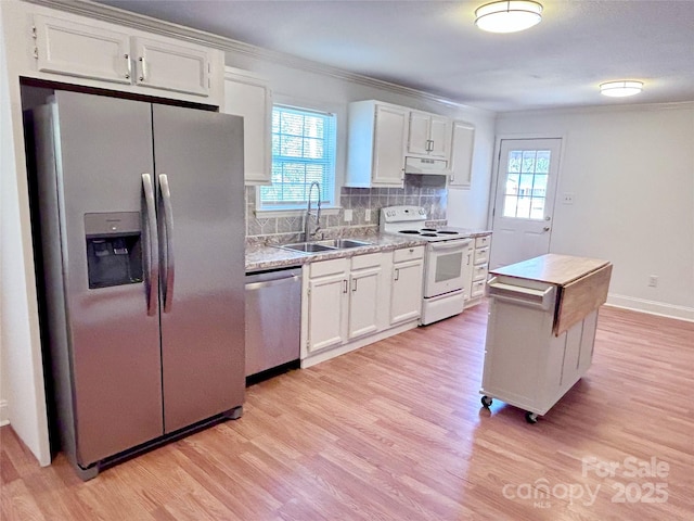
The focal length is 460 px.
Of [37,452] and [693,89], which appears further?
[693,89]

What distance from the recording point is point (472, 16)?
101 inches

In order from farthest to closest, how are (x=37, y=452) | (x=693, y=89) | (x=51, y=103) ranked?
(x=693, y=89), (x=37, y=452), (x=51, y=103)

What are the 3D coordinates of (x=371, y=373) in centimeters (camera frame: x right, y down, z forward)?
(18, 86, 345)

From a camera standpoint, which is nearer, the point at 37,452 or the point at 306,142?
the point at 37,452

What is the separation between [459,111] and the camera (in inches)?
226

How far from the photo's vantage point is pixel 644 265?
17.5 ft

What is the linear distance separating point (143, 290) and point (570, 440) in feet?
8.18

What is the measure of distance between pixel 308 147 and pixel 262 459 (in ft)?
8.62

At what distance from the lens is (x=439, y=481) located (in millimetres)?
2232

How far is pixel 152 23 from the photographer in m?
2.85

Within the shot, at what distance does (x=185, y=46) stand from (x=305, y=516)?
2.43 metres

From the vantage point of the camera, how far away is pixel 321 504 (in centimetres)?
206

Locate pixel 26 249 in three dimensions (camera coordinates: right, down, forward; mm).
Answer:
(-1474, -52, 2100)

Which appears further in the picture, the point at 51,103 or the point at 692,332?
the point at 692,332

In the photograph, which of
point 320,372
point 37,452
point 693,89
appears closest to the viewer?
point 37,452

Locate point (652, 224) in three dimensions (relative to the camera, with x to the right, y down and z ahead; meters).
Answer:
(3.51, -0.42, 5.25)

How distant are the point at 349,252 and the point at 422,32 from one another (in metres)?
1.60

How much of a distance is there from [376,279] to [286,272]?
996 millimetres

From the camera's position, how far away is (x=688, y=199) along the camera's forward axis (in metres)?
5.01

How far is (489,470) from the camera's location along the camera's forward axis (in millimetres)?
2338

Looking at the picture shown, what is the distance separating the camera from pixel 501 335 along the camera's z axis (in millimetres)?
2902

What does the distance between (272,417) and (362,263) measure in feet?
4.74
